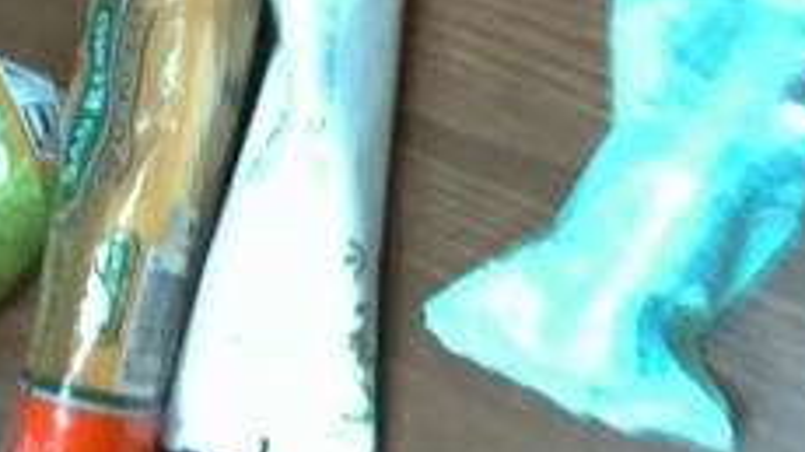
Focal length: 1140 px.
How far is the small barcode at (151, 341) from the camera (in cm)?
33.4
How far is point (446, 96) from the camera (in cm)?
34.4
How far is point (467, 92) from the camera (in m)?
0.340
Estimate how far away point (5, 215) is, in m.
0.390
